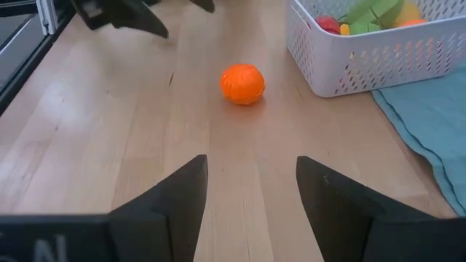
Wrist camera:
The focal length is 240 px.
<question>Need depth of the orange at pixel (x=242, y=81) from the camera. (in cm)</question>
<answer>That's 26.4 centimeters.</answer>
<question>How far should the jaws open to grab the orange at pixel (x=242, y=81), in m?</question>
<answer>Roughly 0.048 meters.</answer>
